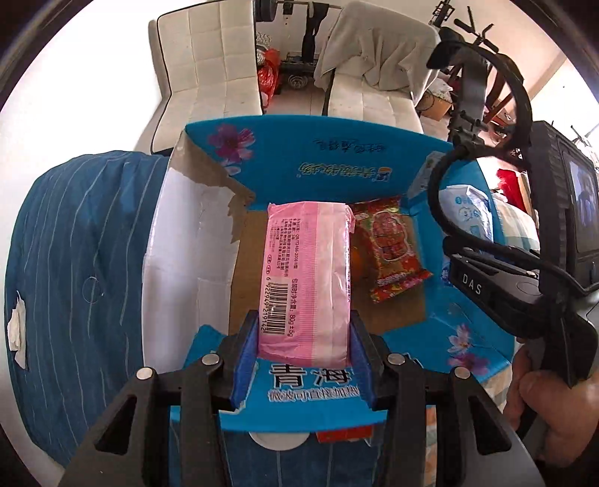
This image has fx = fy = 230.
the pink wipes pack real width	4.5 centimetres
